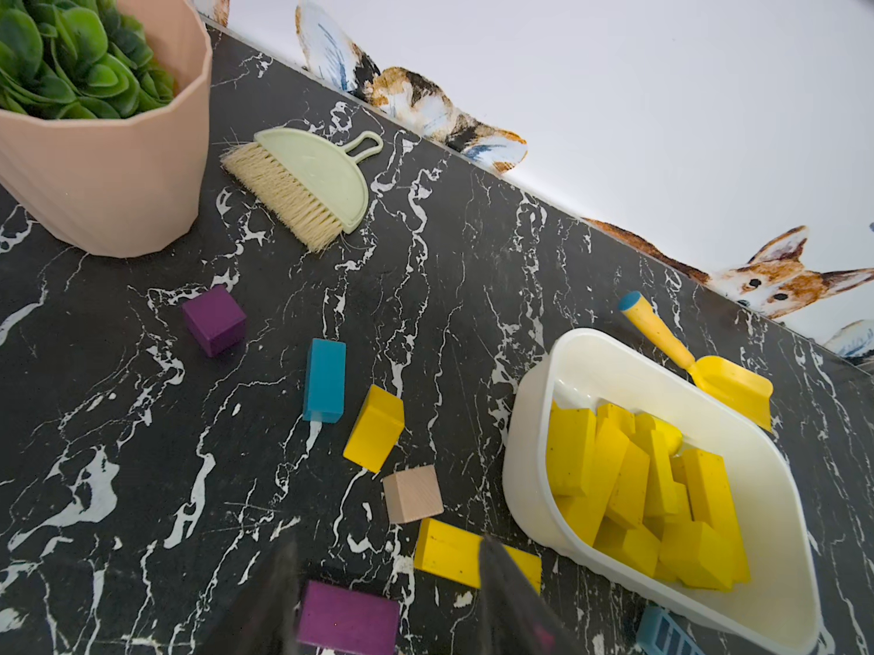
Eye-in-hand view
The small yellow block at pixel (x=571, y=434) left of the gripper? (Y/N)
N
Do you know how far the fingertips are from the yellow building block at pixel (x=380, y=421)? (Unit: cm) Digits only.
17.5
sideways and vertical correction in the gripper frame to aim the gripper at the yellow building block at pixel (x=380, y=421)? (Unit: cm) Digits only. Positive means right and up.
(-0.6, -8.0)
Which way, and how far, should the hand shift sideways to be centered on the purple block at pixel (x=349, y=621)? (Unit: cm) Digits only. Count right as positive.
-2.3
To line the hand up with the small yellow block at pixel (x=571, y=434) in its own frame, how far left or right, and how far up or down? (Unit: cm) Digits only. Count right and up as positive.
(13.3, -9.9)
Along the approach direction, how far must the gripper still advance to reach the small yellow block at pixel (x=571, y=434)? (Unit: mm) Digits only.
165
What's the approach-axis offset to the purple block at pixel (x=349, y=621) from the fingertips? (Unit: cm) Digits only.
7.2
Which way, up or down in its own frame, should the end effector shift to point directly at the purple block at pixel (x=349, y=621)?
down
